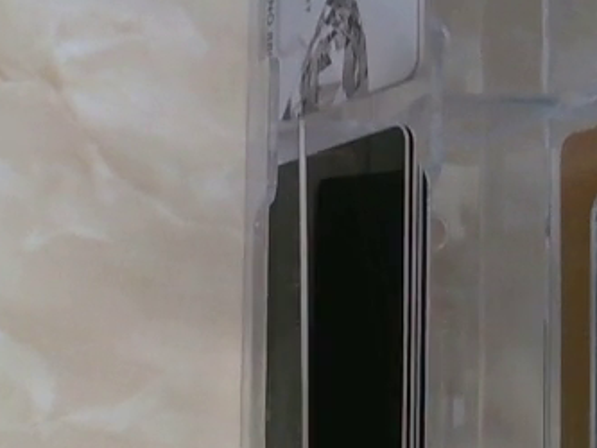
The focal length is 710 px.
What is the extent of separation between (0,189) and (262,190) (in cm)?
5.8

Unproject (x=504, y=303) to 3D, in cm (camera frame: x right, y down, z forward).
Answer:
(4.6, 1.8, 15.6)

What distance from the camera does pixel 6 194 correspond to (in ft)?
0.511

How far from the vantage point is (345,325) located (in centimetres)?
11.5

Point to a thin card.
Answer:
(303, 309)

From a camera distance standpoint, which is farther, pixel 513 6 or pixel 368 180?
pixel 513 6

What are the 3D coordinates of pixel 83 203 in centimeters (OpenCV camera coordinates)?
(-4.7, -0.4, 15.6)

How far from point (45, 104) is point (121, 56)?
2.0 centimetres

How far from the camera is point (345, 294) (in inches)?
4.57

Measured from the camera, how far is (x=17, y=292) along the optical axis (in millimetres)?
154

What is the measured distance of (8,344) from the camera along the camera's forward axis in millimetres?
153

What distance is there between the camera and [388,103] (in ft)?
0.368

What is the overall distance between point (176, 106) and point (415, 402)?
0.090 m

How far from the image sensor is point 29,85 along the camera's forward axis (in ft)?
0.517

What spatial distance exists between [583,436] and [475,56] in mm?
91

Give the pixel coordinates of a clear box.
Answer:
[519, 22]

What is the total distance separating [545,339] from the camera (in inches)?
6.12

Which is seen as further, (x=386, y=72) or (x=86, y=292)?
(x=86, y=292)
